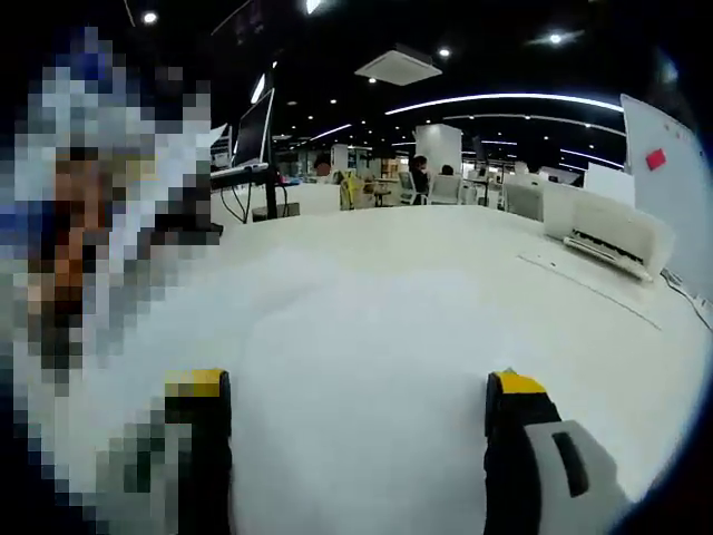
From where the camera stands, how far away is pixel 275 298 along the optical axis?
0.672 feet

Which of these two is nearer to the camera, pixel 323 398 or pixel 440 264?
pixel 323 398

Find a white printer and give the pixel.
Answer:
(607, 234)

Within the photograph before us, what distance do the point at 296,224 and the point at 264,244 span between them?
148mm

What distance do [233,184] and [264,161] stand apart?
0.126 m

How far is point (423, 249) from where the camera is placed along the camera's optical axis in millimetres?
335

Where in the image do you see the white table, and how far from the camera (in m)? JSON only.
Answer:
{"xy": [368, 301], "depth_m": 0.202}

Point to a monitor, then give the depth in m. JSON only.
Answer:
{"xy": [255, 128], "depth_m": 0.599}

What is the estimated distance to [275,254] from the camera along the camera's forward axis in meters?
0.311

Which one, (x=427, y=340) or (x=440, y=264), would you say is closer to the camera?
(x=427, y=340)

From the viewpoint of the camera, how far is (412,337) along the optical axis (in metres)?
0.156

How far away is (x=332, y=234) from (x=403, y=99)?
5.075 metres

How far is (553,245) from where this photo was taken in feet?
1.286

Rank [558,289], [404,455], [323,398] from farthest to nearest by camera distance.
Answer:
1. [558,289]
2. [323,398]
3. [404,455]

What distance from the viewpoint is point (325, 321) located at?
0.174 metres

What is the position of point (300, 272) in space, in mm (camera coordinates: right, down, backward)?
(-64, 2, -258)

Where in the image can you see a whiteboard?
(668, 167)

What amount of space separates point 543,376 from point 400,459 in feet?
0.352

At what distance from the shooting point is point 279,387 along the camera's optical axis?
11.4 centimetres

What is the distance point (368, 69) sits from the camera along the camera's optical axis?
7.856ft

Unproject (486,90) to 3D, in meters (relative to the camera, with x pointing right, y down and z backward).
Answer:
(2.236, -3.134, -2.704)
